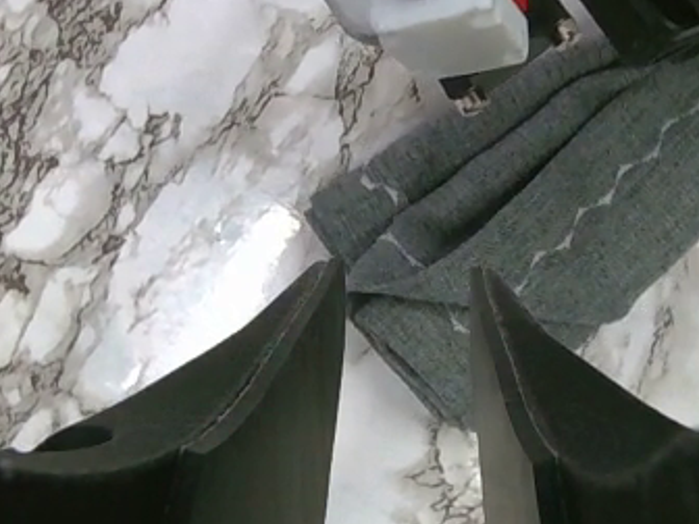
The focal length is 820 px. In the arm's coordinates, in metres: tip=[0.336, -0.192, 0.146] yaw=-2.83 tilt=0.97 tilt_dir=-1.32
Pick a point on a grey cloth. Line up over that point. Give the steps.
Grey cloth: pixel (598, 165)
Going straight down, the gripper lands at: (385, 277)
Error right in the image ~ 0.068 m
Error up in the image ~ 0.035 m
Image right, in the arm's axes = (cos(yaw), sin(yaw)) = (cos(-2.83), sin(-2.83)) = (-0.952, -0.307)
Image up, in the arm's axes = (-sin(yaw), cos(yaw)) = (0.307, -0.952)
Move = error right * image right + error up * image up = 0.068 * (-0.952, -0.307) + 0.035 * (0.307, -0.952) = (-0.054, -0.054) m
Target = tip + move = (0.336, -0.192) + (-0.054, -0.054) = (0.282, -0.246) m
Distance to move = sqrt((-0.054)**2 + (-0.054)**2) = 0.076 m
Lined up before the move (within 0.02 m)? 0.076 >= 0.02, so no
